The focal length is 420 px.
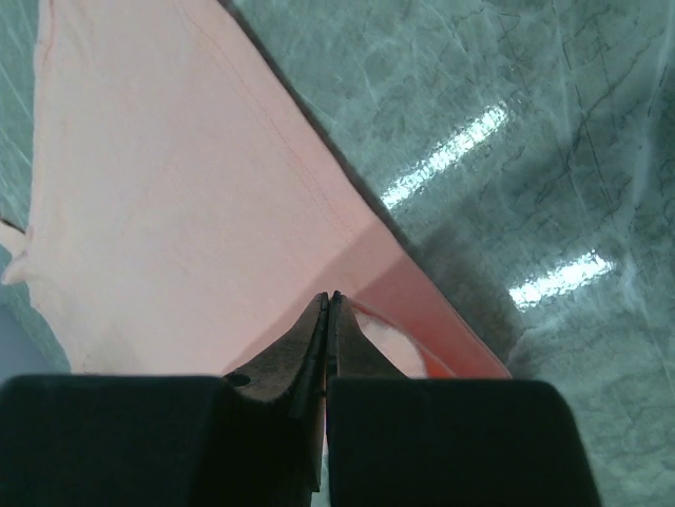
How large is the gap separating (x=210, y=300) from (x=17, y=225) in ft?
1.264

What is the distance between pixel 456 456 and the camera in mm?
30

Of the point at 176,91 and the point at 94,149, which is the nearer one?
the point at 176,91

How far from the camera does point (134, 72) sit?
0.246 metres

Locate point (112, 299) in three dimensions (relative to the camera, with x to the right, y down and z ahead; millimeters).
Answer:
(-244, 50, 429)

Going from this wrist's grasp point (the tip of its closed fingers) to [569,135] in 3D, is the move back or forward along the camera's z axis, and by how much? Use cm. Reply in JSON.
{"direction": "back", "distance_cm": 2.0}

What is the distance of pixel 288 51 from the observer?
0.580ft

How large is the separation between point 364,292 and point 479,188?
83 mm

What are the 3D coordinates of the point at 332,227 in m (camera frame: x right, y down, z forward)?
(-0.007, -0.012, 0.205)

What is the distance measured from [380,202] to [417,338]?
2.74 inches

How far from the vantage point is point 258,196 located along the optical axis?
227 mm

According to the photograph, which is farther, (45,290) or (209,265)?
(45,290)

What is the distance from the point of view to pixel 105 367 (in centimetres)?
55.8

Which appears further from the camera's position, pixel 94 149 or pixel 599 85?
pixel 94 149

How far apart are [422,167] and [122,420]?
147mm

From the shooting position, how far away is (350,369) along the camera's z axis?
0.081m

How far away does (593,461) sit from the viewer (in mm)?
174

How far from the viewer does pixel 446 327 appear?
0.618 feet

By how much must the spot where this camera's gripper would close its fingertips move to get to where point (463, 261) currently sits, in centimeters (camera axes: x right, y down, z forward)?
(5.4, -1.4, 2.1)

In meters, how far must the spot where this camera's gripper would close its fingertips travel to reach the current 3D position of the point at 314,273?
0.079

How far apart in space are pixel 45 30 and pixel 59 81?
0.034 m

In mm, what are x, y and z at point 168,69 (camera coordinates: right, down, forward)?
(-98, -100, 226)

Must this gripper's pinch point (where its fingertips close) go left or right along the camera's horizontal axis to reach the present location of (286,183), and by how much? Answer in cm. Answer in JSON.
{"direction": "left", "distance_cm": 2.5}

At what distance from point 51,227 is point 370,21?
449 millimetres

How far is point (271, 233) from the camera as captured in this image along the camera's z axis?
0.769ft

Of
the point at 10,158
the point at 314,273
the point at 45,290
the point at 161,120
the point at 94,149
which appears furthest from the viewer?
the point at 45,290

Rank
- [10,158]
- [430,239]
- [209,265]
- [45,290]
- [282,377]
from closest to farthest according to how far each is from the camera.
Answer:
1. [282,377]
2. [430,239]
3. [209,265]
4. [10,158]
5. [45,290]
